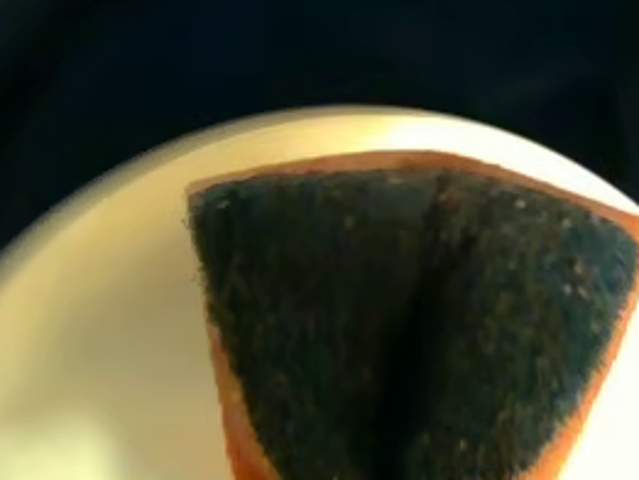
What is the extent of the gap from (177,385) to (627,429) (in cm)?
10.4

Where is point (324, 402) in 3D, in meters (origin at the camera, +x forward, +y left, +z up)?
(0.081, -0.001, -0.017)

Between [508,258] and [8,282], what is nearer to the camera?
[508,258]

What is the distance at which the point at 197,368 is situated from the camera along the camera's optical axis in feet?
0.546

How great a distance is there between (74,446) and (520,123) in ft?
0.409

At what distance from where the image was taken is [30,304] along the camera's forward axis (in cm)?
16.2

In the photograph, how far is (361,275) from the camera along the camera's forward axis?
0.273ft

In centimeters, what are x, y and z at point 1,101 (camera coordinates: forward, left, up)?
(17.0, 6.5, 2.8)

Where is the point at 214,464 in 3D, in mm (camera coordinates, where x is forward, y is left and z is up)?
(163, 21, -46)

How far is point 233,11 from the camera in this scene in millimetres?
185

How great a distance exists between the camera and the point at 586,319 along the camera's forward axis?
0.079 meters

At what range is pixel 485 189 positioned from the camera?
84 mm

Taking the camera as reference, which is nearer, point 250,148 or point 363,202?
point 363,202

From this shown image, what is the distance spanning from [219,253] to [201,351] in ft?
0.278

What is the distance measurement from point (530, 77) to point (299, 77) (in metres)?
0.058

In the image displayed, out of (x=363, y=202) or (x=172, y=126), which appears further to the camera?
(x=172, y=126)

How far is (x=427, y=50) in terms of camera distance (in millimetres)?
193

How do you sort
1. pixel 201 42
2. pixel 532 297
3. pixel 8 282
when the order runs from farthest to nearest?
pixel 201 42
pixel 8 282
pixel 532 297

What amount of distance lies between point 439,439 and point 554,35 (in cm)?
15.0

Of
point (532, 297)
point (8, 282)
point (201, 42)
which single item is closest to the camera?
point (532, 297)

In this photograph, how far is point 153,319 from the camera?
0.547ft

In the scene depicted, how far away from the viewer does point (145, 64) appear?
0.584 feet
